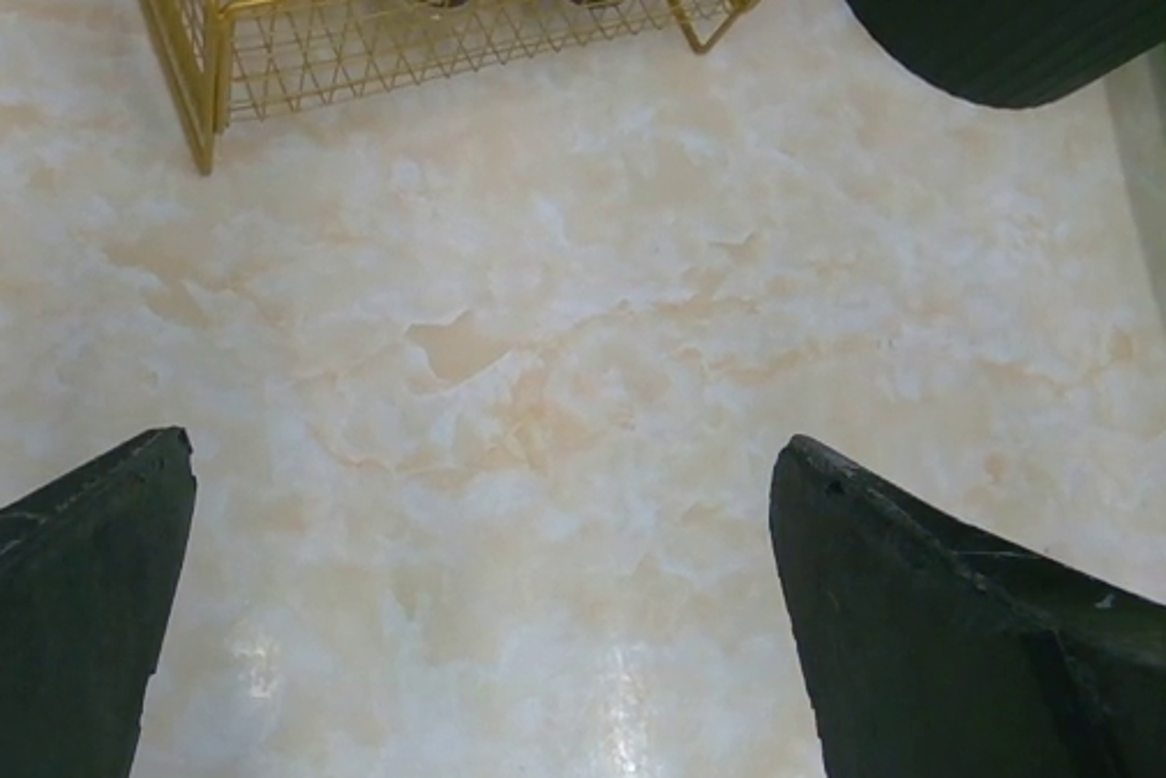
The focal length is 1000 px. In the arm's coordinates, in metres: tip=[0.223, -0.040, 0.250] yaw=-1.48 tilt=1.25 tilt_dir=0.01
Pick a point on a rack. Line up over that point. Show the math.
Rack: at (322, 33)
Where the gripper would land: (313, 614)
Gap right in the picture ~ -0.012 m
Gap up in the picture ~ 0.250 m
Picture right, in the arm's axes = (cos(yaw), sin(yaw)) = (cos(-1.48), sin(-1.48)) = (0.091, -0.996)
Picture up, in the arm's axes = (-sin(yaw), cos(yaw)) = (0.996, 0.091)
Move = gap right * picture right + gap up * picture up = -0.012 * (0.091, -0.996) + 0.250 * (0.996, 0.091) = (0.248, 0.035) m
Goal = tip + move = (0.223, -0.040) + (0.248, 0.035) = (0.471, -0.005) m
Distance to move = sqrt(0.248**2 + 0.035**2) = 0.250 m
Already lined up (within 0.02 m)? 0.250 >= 0.02, so no
